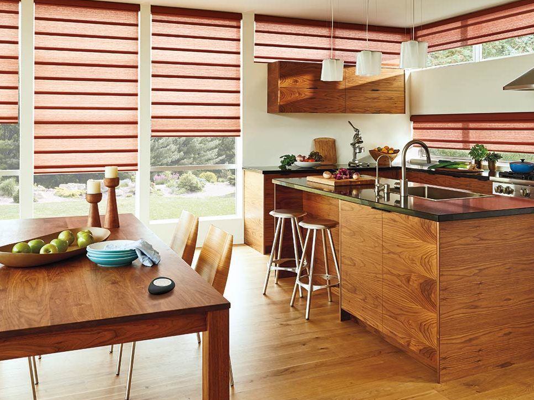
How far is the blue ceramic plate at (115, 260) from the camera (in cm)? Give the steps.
Edge pixels: (87, 257), (137, 257)
Actual size ≈ 22.0 cm
Apparent size = 137 - 87 = 50 px
Focal length ≈ 590 px
Depth = focal length × actual size / apparent size = 590 × 22.0 / 50 = 259.6 cm
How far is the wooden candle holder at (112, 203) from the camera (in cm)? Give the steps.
Edge pixels: (111, 177), (112, 229)
Actual size ≈ 31.6 cm
Apparent size = √((112 - 111)² + (229 - 177)²) = 52 px
Depth = focal length × actual size / apparent size = 590 × 31.6 / 52 = 358.5 cm
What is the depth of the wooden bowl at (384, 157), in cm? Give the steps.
Edge pixels: (369, 152), (398, 154)
Actual size ≈ 35.3 cm
Apparent size = √((398 - 369)² + (154 - 152)²) = 29 px
Depth = focal length × actual size / apparent size = 590 × 35.3 / 29 = 718.2 cm
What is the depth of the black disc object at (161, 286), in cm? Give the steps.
Edge pixels: (147, 288), (175, 284)
Actual size ≈ 10.3 cm
Apparent size = √((175 - 147)² + (288 - 284)²) = 28 px
Depth = focal length × actual size / apparent size = 590 × 10.3 / 28 = 217.0 cm
